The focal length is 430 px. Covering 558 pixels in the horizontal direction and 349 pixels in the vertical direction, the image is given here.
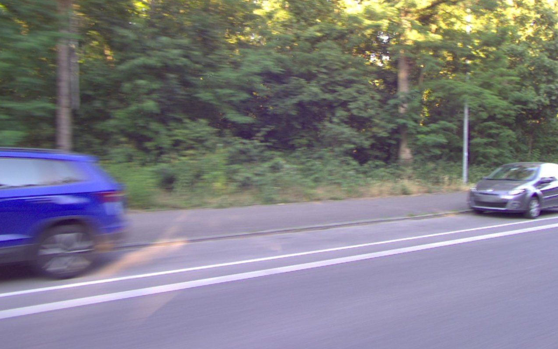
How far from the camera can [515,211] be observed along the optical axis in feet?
40.0

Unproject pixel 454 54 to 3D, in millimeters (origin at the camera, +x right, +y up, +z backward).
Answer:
(8468, 5554, -20627)

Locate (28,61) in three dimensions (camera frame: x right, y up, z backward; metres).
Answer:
(-7.73, 3.35, -12.97)

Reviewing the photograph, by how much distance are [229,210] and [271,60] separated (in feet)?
21.7

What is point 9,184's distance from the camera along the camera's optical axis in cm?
514

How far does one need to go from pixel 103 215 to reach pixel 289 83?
1484cm

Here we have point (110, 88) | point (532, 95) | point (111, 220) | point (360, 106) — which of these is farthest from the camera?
point (532, 95)

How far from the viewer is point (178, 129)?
14.0 m

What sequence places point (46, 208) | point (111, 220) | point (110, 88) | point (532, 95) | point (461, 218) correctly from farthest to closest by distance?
1. point (532, 95)
2. point (110, 88)
3. point (461, 218)
4. point (111, 220)
5. point (46, 208)

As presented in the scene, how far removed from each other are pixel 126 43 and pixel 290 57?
23.0 feet

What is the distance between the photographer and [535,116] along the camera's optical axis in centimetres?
2524

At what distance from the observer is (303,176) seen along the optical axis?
15268 millimetres

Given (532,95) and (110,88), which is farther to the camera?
(532,95)

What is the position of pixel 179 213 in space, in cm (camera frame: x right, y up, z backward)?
(-236, -88, -1019)

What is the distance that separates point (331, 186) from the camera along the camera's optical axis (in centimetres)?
1511

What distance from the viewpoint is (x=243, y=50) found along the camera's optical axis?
51.2 feet

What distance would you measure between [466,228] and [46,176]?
26.2ft

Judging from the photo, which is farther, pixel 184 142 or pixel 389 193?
pixel 389 193

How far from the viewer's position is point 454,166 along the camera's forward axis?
20.2m

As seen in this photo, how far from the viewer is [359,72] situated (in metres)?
18.3

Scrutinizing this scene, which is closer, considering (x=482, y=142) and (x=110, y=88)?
(x=110, y=88)

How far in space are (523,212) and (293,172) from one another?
21.3 feet

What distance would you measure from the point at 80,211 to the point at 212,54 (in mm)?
10379
